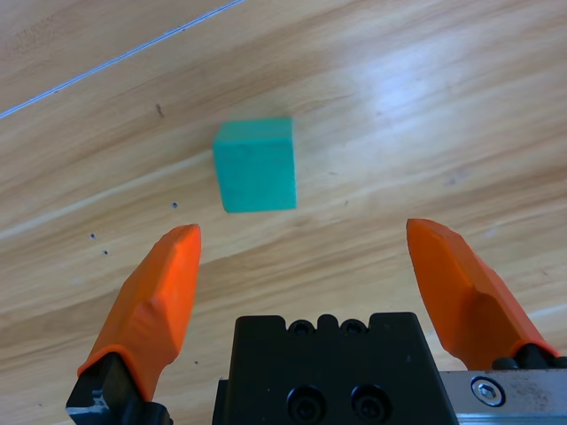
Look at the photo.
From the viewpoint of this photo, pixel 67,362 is 0.327 m away.
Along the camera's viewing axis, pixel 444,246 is 0.112 m out.
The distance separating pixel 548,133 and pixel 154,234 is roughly 0.261 m.
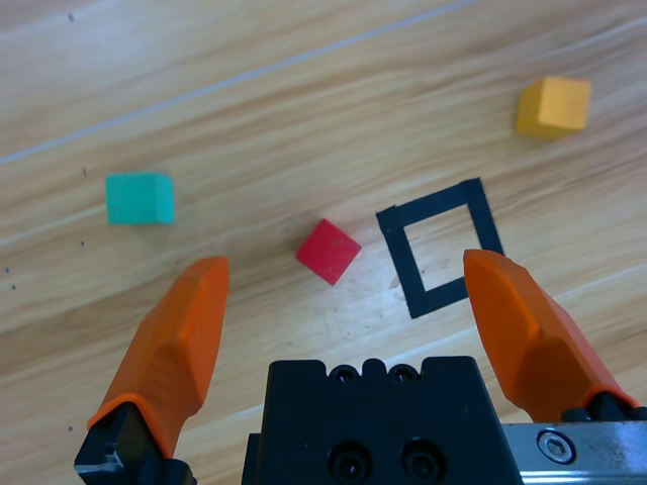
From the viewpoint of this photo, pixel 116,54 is 0.347 m away.
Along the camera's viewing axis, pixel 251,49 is 0.352 m out.
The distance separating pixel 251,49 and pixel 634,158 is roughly 0.369 m.
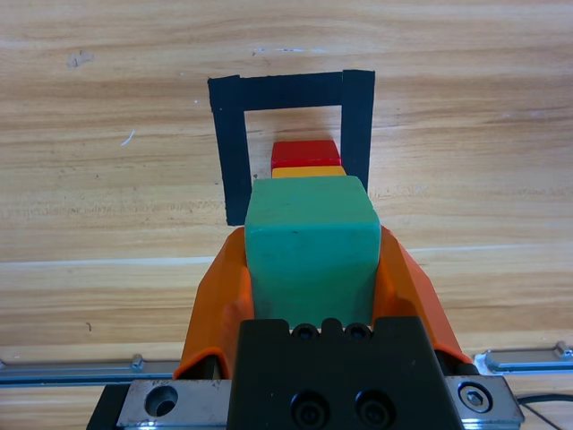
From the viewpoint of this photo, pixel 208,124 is 0.229 m away.
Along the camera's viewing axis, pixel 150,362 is 0.331 m out.
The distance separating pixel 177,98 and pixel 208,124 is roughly 0.025 m.
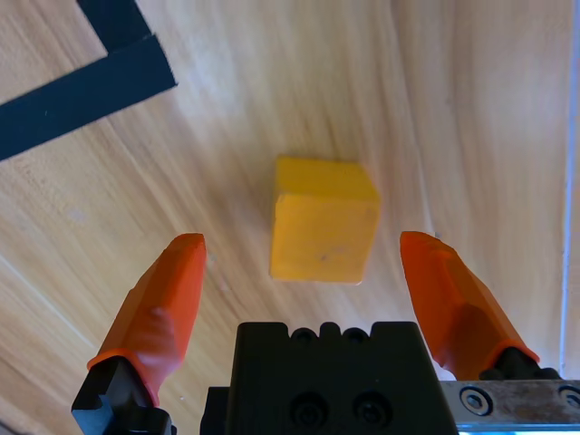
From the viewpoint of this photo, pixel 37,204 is 0.170 m away.
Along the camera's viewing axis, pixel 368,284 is 0.203 m out.
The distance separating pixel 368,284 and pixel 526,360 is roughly 0.116 m.
